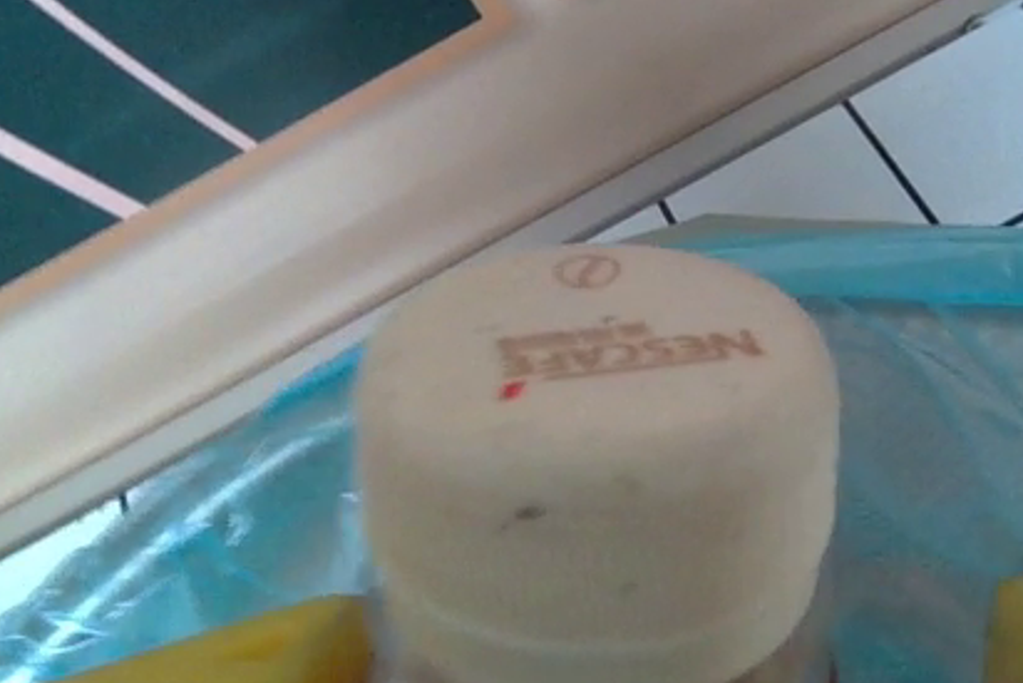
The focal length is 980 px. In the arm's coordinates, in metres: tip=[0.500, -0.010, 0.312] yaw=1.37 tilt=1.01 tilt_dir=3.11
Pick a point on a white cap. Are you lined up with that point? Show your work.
White cap: pixel (597, 428)
Spot straight below the gripper: (681, 640)
Offset right in the picture ≈ 0.005 m (measured parallel to the ground, though from here the point appears left of the landing spot)
Offset up in the picture ≈ 0.006 m
Picture right, in the arm's axes = (cos(yaw), sin(yaw)) = (cos(1.37), sin(1.37)) = (0.199, 0.980)
Picture up, in the arm's axes = (-sin(yaw), cos(yaw)) = (-0.980, 0.199)
Move = offset right × picture right + offset up × picture up = 0.005 × (0.199, 0.980) + 0.006 × (-0.980, 0.199) = (-0.005, 0.006) m
New position = tip + move = (0.500, -0.010) + (-0.005, 0.006) = (0.495, -0.004) m
Length of the move = √((-0.005)² + 0.006²) = 0.008 m
Lined up (within 0.02 m)? 0.008 < 0.02, so yes
